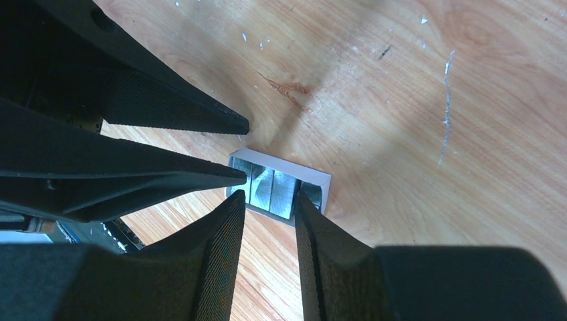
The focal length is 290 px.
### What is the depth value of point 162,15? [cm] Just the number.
16.8

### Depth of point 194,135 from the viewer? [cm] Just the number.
18.5

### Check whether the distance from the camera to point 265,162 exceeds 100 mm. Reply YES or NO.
YES.

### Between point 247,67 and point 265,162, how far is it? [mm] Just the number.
51

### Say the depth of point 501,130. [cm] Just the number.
10.7

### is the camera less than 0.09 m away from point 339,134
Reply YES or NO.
NO.

